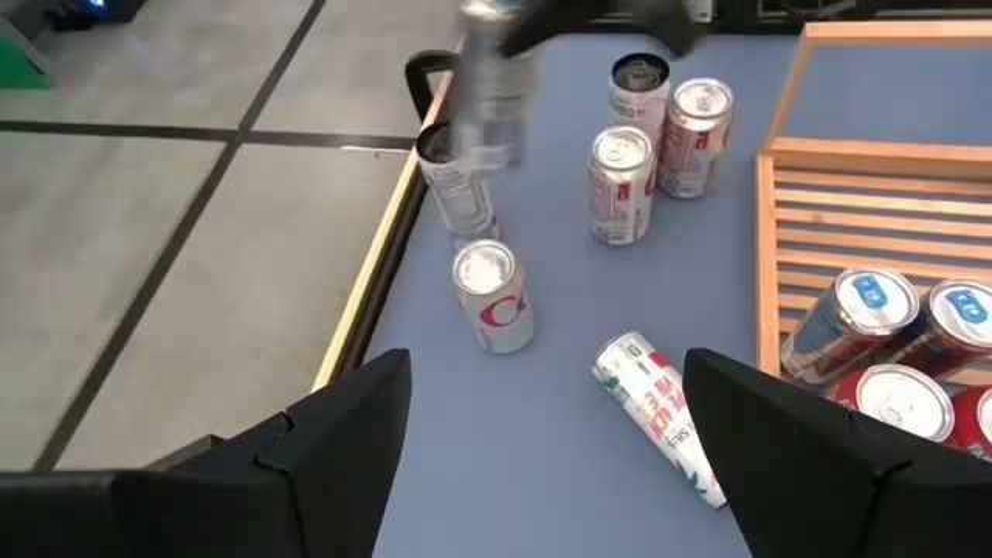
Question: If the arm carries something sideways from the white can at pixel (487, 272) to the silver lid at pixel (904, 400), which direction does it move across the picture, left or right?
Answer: Right.

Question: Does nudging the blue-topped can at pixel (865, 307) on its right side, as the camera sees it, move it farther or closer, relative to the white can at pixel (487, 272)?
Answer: Closer.

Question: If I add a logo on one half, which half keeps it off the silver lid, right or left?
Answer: Left.

